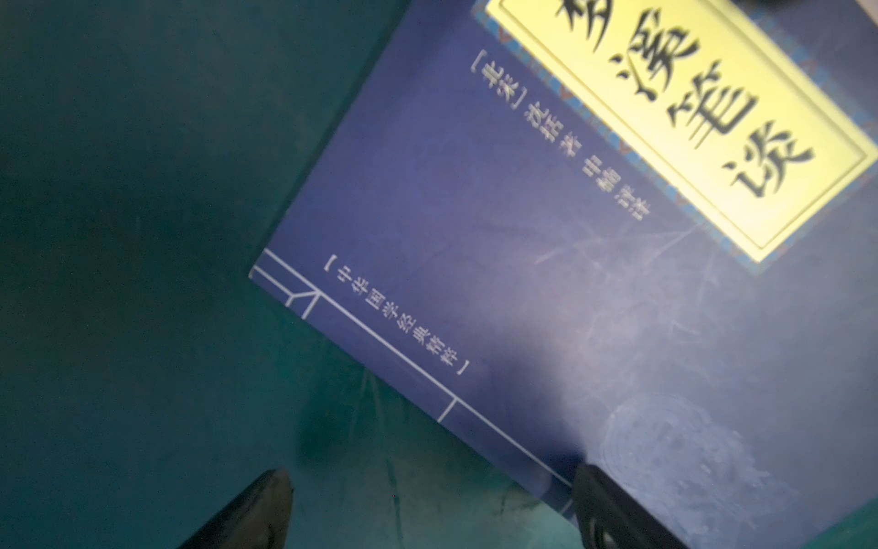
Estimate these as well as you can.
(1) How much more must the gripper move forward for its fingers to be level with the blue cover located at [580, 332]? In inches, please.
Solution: 0.5 inches
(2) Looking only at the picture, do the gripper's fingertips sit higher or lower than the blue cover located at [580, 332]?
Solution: lower
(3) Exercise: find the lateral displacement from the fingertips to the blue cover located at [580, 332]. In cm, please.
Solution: 4.3 centimetres right
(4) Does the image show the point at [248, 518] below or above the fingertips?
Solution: below
